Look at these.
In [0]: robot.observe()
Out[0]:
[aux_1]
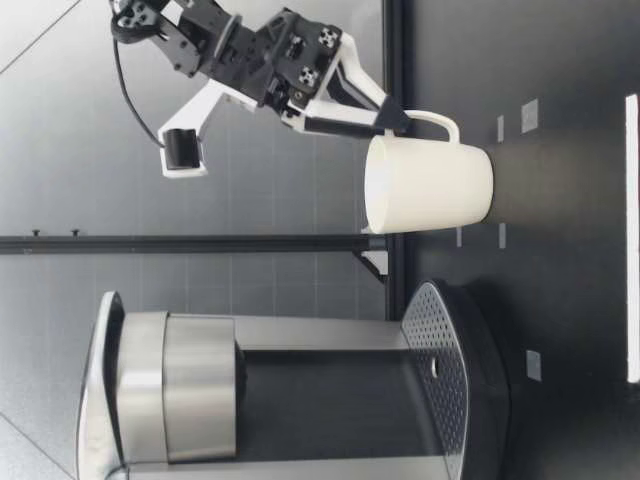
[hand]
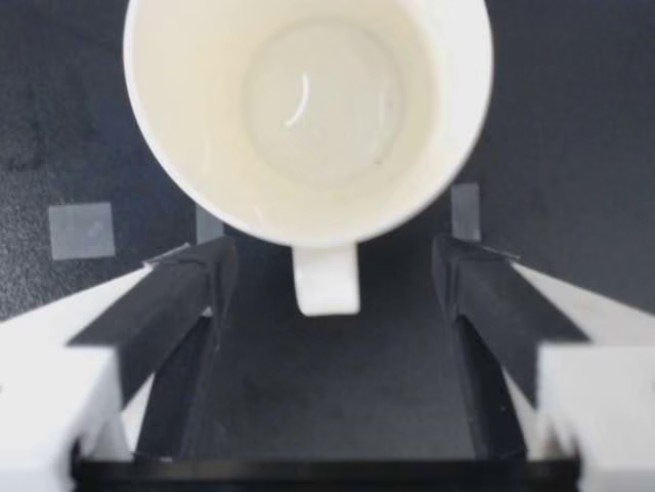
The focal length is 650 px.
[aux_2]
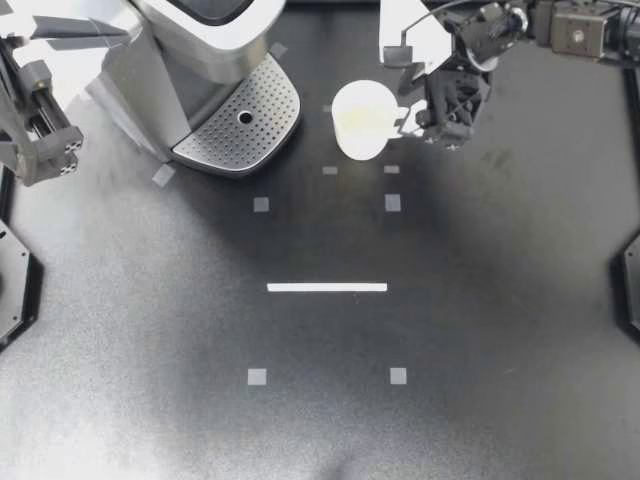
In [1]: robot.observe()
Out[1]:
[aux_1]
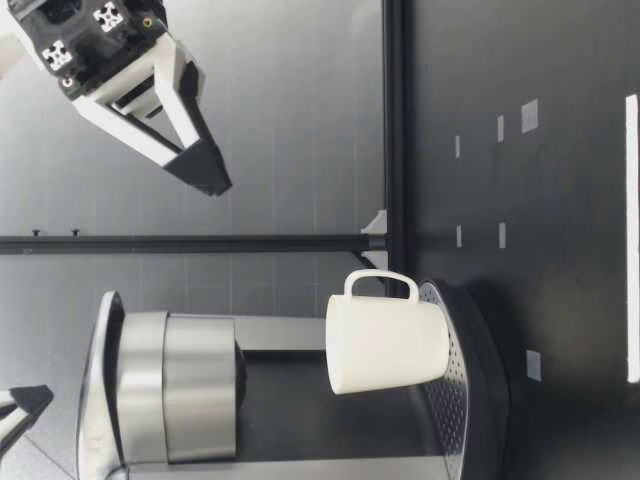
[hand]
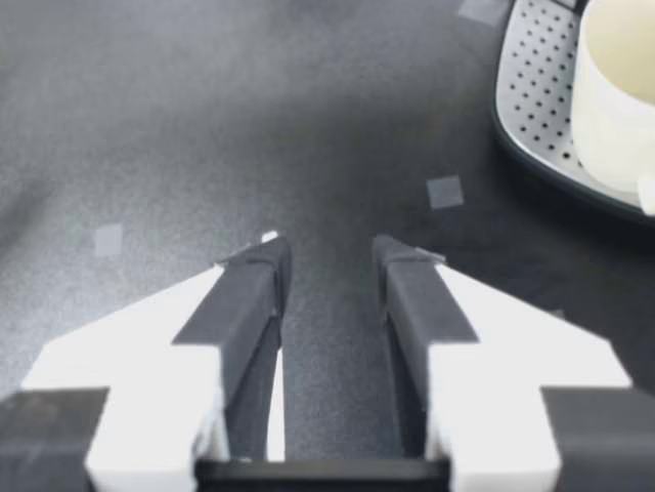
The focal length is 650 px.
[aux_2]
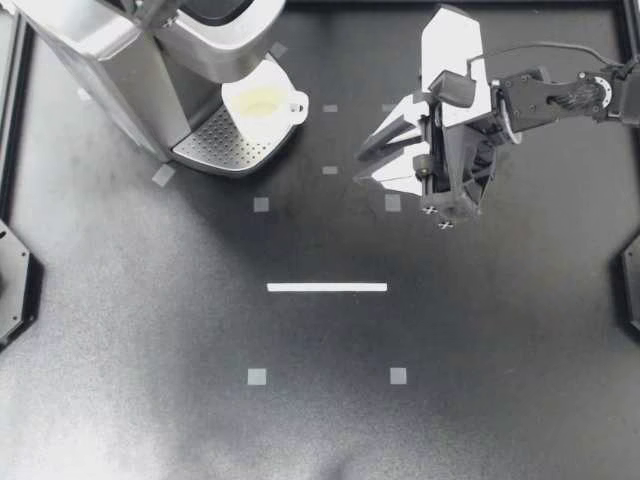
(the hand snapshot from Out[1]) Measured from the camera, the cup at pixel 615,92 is 0.261 meters away.
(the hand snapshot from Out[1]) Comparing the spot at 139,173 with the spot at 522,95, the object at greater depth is the spot at 139,173.
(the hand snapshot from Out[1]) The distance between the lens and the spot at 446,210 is 0.382 meters.
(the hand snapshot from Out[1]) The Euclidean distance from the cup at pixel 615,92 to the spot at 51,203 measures 0.346 meters.
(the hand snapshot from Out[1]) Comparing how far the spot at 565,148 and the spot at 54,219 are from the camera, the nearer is the spot at 565,148.
